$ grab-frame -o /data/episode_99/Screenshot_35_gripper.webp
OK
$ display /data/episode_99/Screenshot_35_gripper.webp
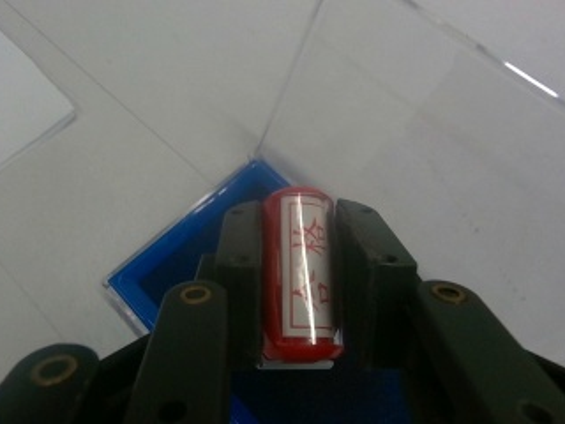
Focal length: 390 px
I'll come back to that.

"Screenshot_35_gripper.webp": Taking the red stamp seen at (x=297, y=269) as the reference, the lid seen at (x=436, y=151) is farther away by 11.9 cm.
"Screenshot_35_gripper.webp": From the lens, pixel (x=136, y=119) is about 19.6 cm away.
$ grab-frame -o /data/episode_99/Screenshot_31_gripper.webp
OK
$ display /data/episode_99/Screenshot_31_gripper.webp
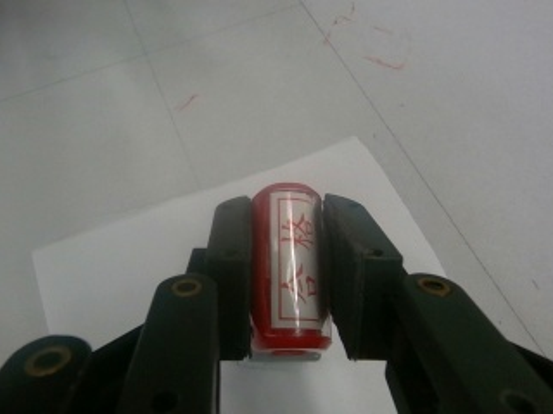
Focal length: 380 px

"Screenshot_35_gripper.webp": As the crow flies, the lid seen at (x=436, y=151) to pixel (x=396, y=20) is 9.7 cm.
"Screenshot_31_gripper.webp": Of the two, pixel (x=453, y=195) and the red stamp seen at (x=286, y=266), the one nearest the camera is the red stamp seen at (x=286, y=266).
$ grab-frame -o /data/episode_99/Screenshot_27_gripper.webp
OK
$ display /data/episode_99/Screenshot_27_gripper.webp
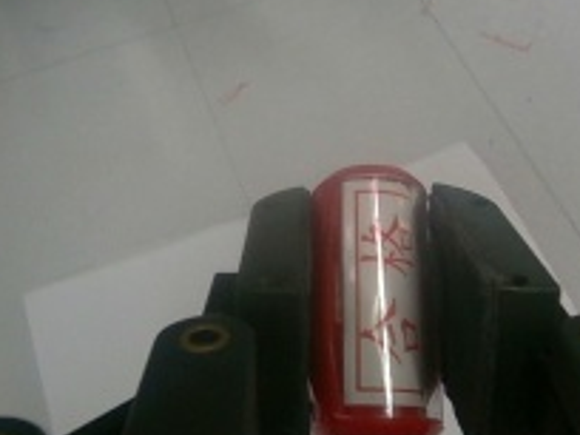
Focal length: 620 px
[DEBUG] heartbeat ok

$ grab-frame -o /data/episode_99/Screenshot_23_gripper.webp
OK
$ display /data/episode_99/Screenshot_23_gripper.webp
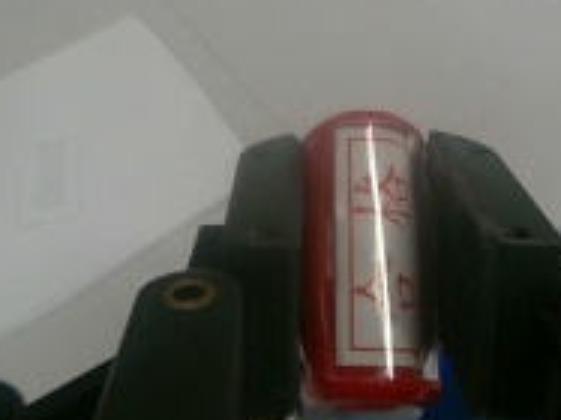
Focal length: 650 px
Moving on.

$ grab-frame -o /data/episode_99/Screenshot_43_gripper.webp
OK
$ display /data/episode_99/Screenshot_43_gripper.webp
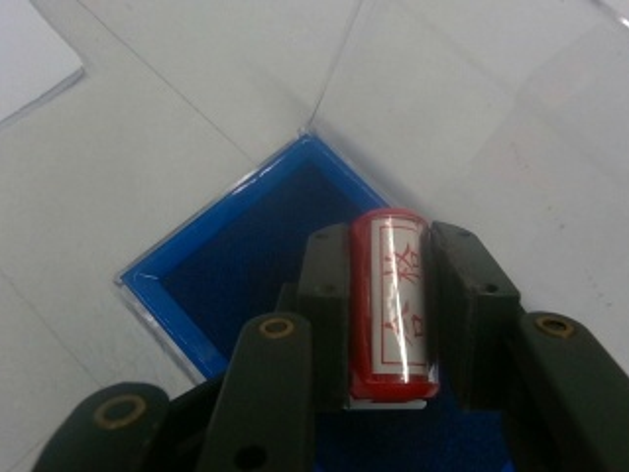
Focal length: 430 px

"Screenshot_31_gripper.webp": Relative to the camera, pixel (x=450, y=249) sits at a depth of 15.6 cm.
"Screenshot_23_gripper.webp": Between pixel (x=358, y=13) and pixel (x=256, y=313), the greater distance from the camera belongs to pixel (x=358, y=13).
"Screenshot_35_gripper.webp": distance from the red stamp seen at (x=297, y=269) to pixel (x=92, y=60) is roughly 19.2 cm
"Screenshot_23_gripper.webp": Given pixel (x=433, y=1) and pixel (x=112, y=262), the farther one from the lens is pixel (x=433, y=1).
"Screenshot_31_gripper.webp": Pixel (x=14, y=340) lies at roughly 13.5 cm from the camera.
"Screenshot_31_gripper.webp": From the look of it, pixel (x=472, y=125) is 18.1 cm from the camera.
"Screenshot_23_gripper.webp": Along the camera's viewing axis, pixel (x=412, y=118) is 25.9 cm out.
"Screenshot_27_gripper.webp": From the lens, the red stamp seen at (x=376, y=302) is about 8.5 cm away.
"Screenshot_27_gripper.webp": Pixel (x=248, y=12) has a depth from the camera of 23.8 cm.
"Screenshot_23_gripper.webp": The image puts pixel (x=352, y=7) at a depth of 29.0 cm.
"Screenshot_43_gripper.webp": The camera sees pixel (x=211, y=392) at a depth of 7.1 cm.
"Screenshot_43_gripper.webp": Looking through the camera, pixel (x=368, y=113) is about 18.4 cm away.
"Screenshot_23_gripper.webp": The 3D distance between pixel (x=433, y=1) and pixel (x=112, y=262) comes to 18.1 cm.
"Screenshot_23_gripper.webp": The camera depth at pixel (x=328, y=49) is 27.8 cm.
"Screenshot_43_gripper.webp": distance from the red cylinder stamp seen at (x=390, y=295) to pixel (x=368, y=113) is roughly 11.8 cm
